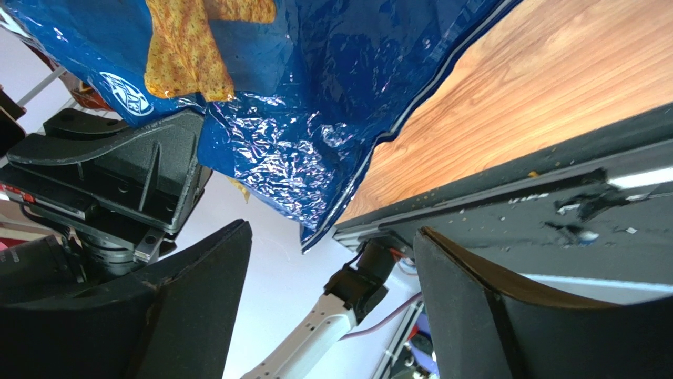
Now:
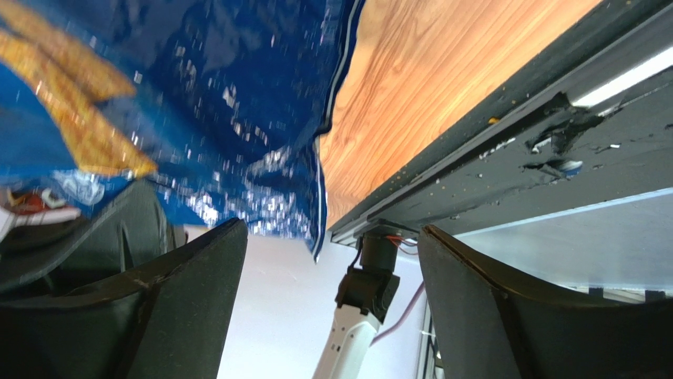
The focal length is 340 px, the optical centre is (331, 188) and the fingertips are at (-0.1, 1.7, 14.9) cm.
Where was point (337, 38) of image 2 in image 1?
[440, 60]
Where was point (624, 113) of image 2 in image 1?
[649, 204]
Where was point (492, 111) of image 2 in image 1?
[535, 166]
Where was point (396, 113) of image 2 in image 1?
[455, 138]
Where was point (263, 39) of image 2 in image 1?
[393, 30]
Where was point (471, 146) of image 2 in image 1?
[505, 190]
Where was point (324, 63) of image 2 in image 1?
[420, 76]
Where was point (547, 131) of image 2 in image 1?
[578, 198]
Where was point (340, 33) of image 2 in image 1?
[443, 58]
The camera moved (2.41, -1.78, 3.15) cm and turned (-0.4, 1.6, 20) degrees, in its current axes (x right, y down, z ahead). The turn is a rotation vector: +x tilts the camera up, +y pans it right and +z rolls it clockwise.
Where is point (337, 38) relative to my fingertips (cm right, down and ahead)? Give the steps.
Same point in image 1: (440, 60)
Lens distortion: small
Without the rotation = (440, 60) rotated by (0.4, -1.6, -20) degrees = (380, 30)
Shift in x = 380 - 337 = 43 px
Pixels from centre = 380 - 331 = 49 px
Depth = (focal length × move right - pixels from centre × move ahead) / shift = (340 × 2.41 - 49 × 3.15) / 43 = (819.4 - 154.35) / 43 = 665.05 / 43 = 15.5 cm
Right of the camera = (x - centre x) × depth / focal length = (337 - 331) × 15.5 / 340 = 0.3 cm
Down from the camera = (y - centre y) × depth / focal length = (38 - 188) × 15.5 / 340 = -6.8 cm
Offset = (right, down, depth) - fingertips = (0.3, -6.8, 15.5) - (-0.1, 1.7, 14.9) = (0.4, -8.5, 0.6) cm
Would the fingertips close on that exact spot? no
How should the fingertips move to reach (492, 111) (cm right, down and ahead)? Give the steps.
Same point in image 1: (535, 166)
Lens distortion: small, but the parallax is too slight for a reliable depth
Estimated depth ≈ 20.7 cm
Right of the camera = (x - centre x) × depth / focal length = (492 - 331) × 20.7 / 340 = 9.8 cm
Down from the camera = (y - centre y) × depth / focal length = (111 - 188) × 20.7 / 340 = -4.7 cm
Offset = (right, down, depth) - fingertips = (9.8, -4.7, 20.7) - (-0.1, 1.7, 14.9) = (9.9, -6.4, 5.8) cm
Would the fingertips close on that exact spot? no
